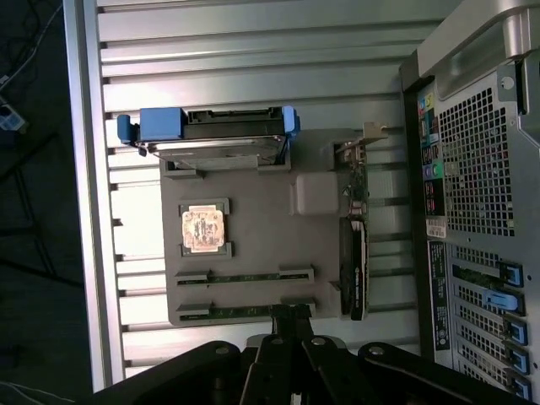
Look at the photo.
- Compared with the spot at pixel (23, 386), is the spot at pixel (329, 112) closer to the camera?
= yes
- What's the depth to the spot at pixel (159, 325)? Answer in centimeters. Roughly is fine.
= 37
- Of the spot at pixel (170, 18) and the spot at pixel (224, 137), which one is farther from the camera?
= spot at pixel (170, 18)
- Give the depth of the spot at pixel (29, 175) relative to the camera. Answer in centimeters. Roughly is fine.
= 117
